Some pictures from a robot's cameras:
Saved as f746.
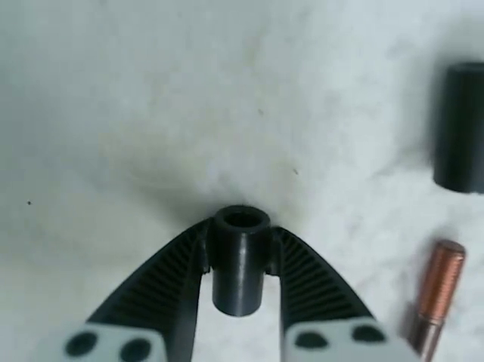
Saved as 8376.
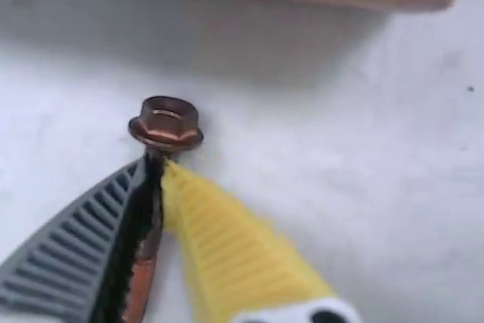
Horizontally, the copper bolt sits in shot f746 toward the right.
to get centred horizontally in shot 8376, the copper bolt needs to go right.
